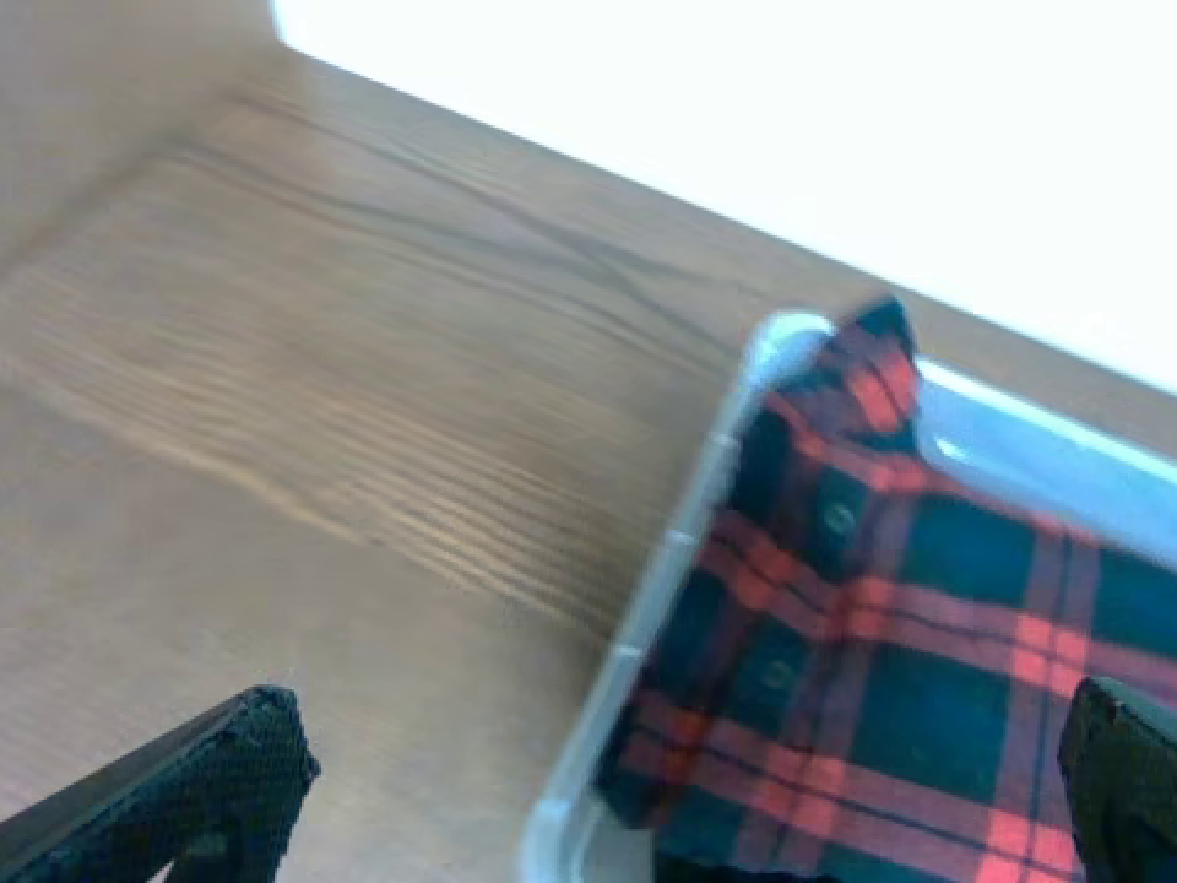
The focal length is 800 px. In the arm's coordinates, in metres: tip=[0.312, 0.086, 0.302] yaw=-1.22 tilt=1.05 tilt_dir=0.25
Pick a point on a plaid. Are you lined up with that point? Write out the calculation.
Plaid: at (901, 614)
Where the gripper would land if lowered straight down: below the image
Error right in the image ≈ 0.129 m
Error up in the image ≈ 0.096 m
Image right, in the arm's axes = (cos(yaw), sin(yaw)) = (cos(-1.22), sin(-1.22)) = (0.344, -0.939)
Image up, in the arm's axes = (-sin(yaw), cos(yaw)) = (0.939, 0.344)
Move = error right × image right + error up × image up = 0.129 × (0.344, -0.939) + 0.096 × (0.939, 0.344) = (0.135, -0.088) m
Target = tip + move = (0.312, 0.086) + (0.135, -0.088) = (0.447, -0.002) m
Length of the move = √(0.135² + (-0.088)²) = 0.161 m
Lined up (within 0.02 m)? 0.161 ≥ 0.02, so no
